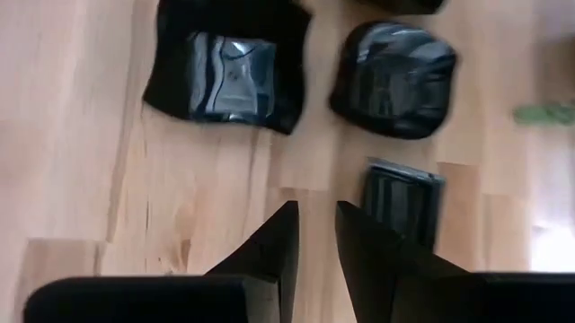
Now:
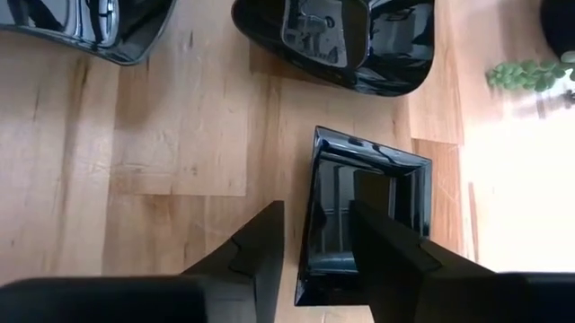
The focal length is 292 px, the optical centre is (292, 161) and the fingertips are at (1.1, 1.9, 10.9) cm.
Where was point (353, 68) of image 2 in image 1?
[395, 120]
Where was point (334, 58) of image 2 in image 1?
[386, 114]
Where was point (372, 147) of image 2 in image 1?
[402, 169]
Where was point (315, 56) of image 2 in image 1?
[374, 114]
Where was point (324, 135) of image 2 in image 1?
[372, 163]
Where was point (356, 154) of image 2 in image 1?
[391, 173]
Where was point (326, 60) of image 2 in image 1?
[380, 116]
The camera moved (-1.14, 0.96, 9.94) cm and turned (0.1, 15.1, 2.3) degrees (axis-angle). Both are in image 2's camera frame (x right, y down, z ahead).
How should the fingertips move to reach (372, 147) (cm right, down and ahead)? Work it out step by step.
Same point in image 1: (402, 169)
Lens distortion: small
Without the rotation = (402, 169) rotated by (-0.1, -15.1, -2.3) degrees = (321, 166)
Disparity in x = 321 − 372 = -51 px
Pixels from centre = 321 − 292 = 29 px
Depth = (focal length × move right − pixels from centre × move ahead) / disparity = (292 × (-1.14) − 29 × 9.94) / (-51) = (-332.88 − 288.26) / (-51) = -621.14 / (-51) = 12.2 cm
Right of the camera = (x − centre x) × depth / focal length = (372 − 292) × 12.2 / 292 = 3.3 cm
Down from the camera = (y − centre y) × depth / focal length = (147 − 161) × 12.2 / 292 = -0.6 cm
From the fingertips = (right, down, depth) − fingertips = (3.3, -0.6, 12.2) − (1.1, 1.9, 10.9) = (2.2, -2.5, 1.3) cm
Is that point where the fingertips would close? no
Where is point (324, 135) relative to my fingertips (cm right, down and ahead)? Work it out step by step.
Same point in image 1: (372, 163)
Lens distortion: small
Without the rotation = (372, 163) rotated by (-0.1, -15.1, -2.3) degrees = (293, 162)
Disparity in x = 293 − 324 = -31 px
Pixels from centre = 293 − 292 = 1 px
Depth = (focal length × move right − pixels from centre × move ahead) / disparity = (292 × (-1.14) − 1 × 9.94) / (-31) = (-332.88 − 9.94) / (-31) = -342.82 / (-31) = 11.1 cm
Right of the camera = (x − centre x) × depth / focal length = (324 − 292) × 11.1 / 292 = 1.2 cm
Down from the camera = (y − centre y) × depth / focal length = (135 − 161) × 11.1 / 292 = -1.0 cm
From the fingertips = (right, down, depth) − fingertips = (1.2, -1.0, 11.1) − (1.1, 1.9, 10.9) = (0.1, -2.9, 0.2) cm
Is that point where the fingertips would close? no
